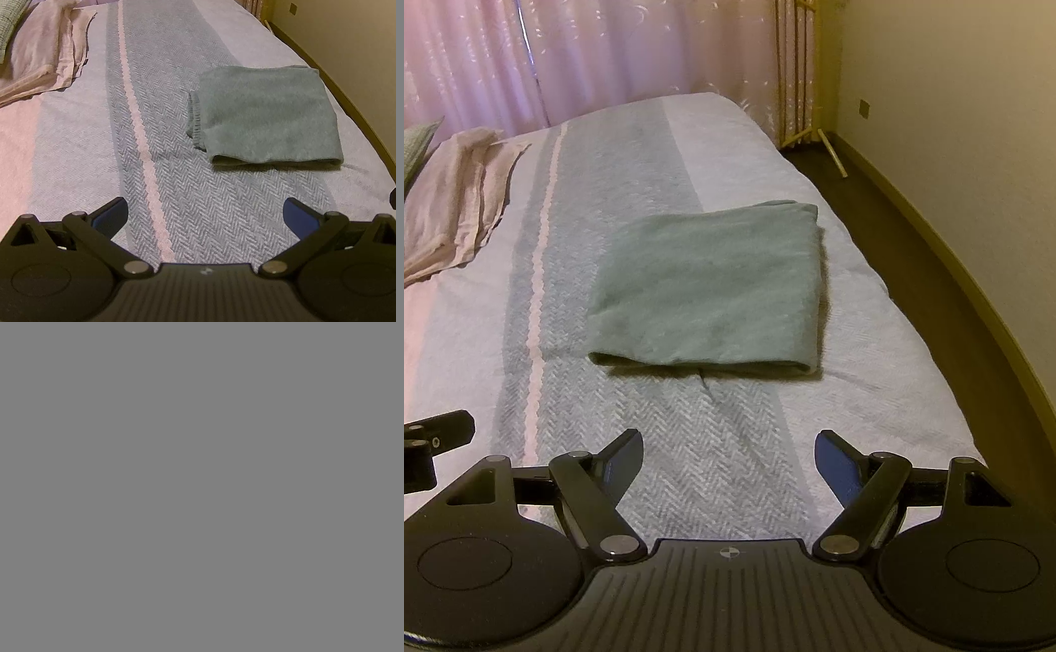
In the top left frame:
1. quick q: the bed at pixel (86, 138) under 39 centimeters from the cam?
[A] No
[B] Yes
[A]
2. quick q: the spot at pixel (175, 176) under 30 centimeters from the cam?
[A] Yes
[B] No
[B]
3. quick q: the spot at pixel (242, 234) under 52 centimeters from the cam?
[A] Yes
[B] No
[A]
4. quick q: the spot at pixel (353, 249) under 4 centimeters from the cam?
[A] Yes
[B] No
[B]
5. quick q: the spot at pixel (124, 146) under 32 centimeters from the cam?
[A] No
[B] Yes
[A]
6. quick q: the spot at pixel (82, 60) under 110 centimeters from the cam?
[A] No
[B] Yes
[B]
